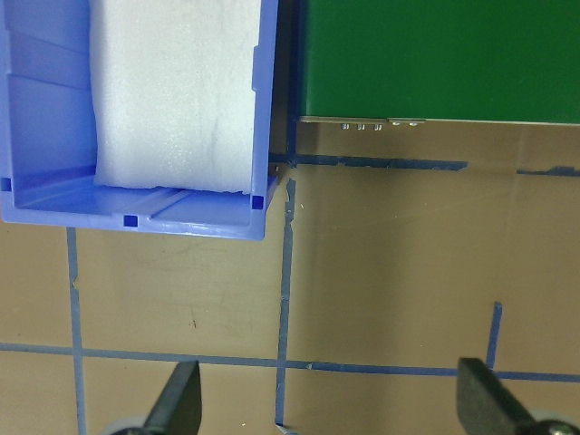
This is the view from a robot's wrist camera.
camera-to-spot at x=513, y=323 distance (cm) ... 47.4
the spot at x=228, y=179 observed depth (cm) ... 41.3
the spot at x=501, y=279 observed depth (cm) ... 46.3
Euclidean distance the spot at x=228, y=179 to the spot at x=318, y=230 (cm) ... 11.3
